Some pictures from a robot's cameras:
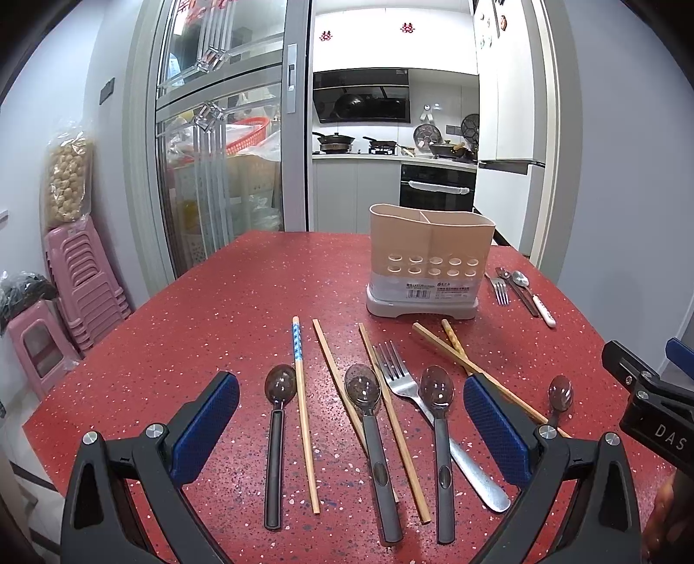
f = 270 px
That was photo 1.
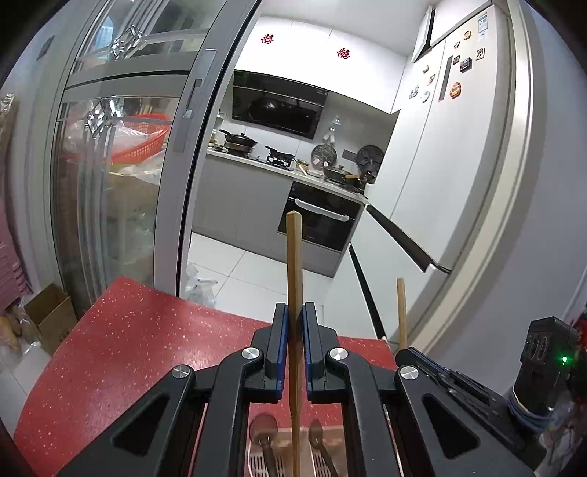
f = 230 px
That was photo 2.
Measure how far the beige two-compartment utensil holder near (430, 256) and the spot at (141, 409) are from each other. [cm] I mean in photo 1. ~35.3cm.
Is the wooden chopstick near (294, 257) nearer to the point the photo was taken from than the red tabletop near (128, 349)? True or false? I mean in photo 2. True.
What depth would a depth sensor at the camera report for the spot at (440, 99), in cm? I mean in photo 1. ~182.0cm.
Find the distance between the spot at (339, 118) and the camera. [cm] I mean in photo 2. ~193.4cm.
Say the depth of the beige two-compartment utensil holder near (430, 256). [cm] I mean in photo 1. ~29.6cm.
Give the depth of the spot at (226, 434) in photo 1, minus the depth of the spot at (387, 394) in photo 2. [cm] 12.1cm.
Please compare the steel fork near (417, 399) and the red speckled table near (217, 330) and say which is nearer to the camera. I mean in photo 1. The steel fork.
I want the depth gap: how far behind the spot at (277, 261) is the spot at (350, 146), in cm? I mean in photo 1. ~156.0cm.
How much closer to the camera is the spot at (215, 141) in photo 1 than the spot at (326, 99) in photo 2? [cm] 100.1cm.
